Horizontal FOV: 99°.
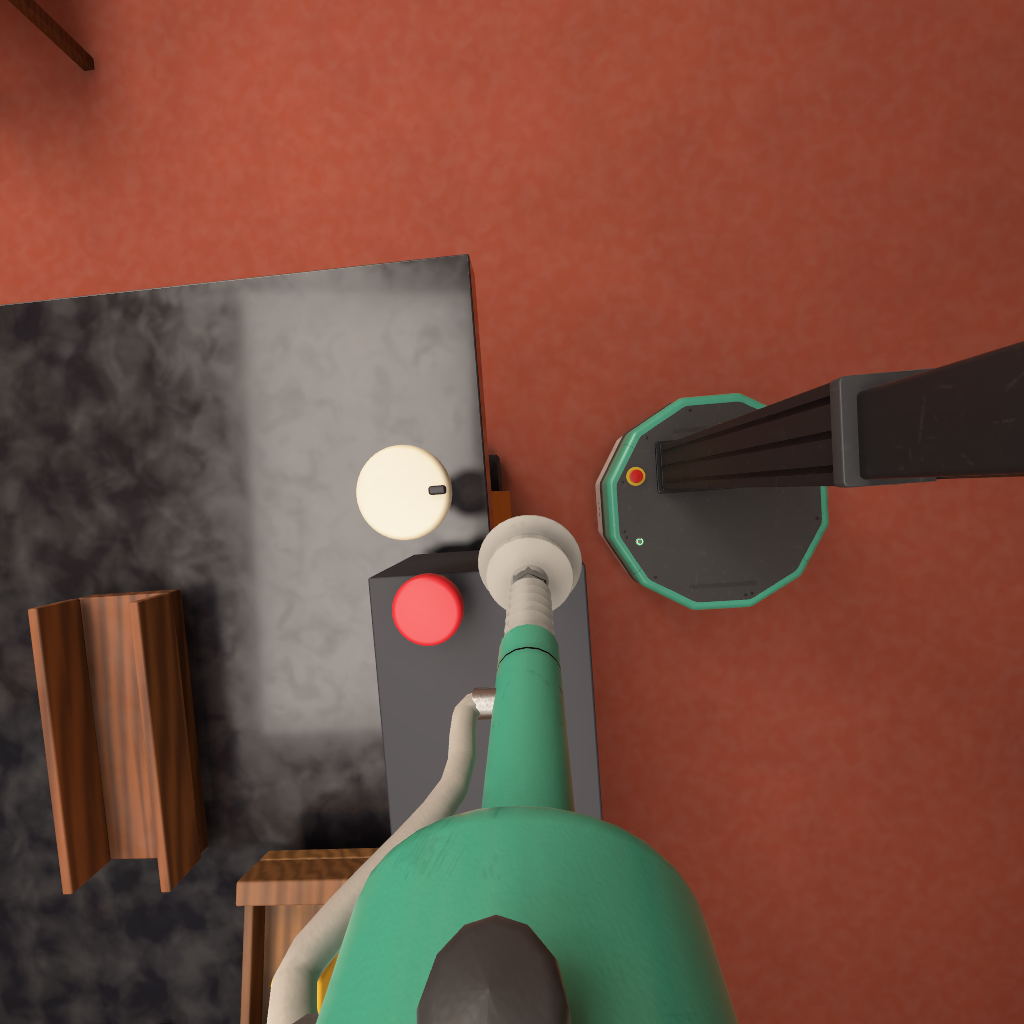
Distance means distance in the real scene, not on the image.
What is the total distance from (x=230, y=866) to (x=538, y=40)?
201.3 cm

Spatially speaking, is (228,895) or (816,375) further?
(816,375)

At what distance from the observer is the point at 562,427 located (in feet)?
4.443

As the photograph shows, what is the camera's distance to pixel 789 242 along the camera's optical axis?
129.0cm

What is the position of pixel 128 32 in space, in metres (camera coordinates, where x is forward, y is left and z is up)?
(1.373, 1.208, 1.510)

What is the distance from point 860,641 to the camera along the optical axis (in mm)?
1333

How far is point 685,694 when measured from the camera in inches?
54.00

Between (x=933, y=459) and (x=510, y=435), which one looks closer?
(x=933, y=459)

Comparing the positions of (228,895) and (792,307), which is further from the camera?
(792,307)

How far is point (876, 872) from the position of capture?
136.4 cm

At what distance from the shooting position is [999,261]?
126.0cm

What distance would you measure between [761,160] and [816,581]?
126.4 cm

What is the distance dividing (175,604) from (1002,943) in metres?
2.419

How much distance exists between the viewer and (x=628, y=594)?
1.367 meters

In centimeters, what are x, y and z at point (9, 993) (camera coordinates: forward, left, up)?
(49.1, 56.7, -54.3)

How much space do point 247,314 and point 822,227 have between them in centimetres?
158.5

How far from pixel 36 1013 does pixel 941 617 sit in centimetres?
202.5

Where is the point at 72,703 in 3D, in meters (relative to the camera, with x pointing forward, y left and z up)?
(0.433, 0.436, -0.190)

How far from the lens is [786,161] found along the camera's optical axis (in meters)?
1.280

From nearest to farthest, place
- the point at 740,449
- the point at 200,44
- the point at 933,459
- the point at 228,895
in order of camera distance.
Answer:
the point at 933,459
the point at 228,895
the point at 740,449
the point at 200,44

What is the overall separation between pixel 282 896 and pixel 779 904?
1713mm

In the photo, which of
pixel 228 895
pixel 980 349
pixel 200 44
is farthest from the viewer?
pixel 200 44

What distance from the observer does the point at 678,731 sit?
1.379m
